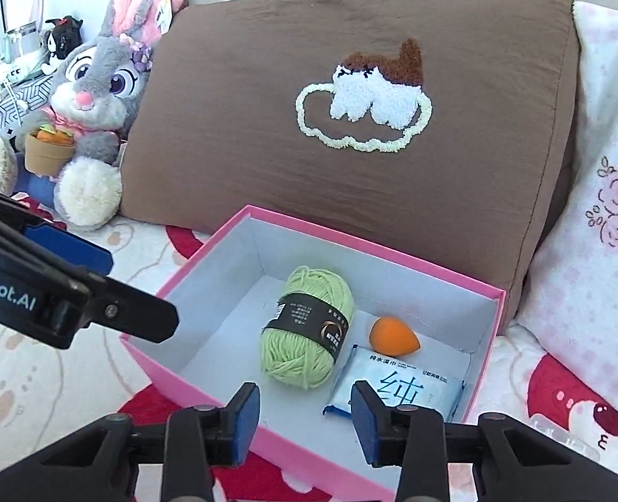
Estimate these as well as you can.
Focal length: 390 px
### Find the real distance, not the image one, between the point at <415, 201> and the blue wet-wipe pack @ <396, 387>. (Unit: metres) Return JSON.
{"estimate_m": 0.180}

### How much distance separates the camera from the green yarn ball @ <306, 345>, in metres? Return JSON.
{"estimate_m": 0.354}

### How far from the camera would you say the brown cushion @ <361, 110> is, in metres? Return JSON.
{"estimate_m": 0.378}

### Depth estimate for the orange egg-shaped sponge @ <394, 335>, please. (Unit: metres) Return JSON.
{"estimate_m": 0.393}

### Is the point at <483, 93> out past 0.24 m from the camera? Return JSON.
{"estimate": true}

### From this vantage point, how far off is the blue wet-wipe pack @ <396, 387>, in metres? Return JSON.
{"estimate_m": 0.361}

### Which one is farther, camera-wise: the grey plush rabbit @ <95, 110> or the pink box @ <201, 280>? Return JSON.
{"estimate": "grey plush rabbit"}

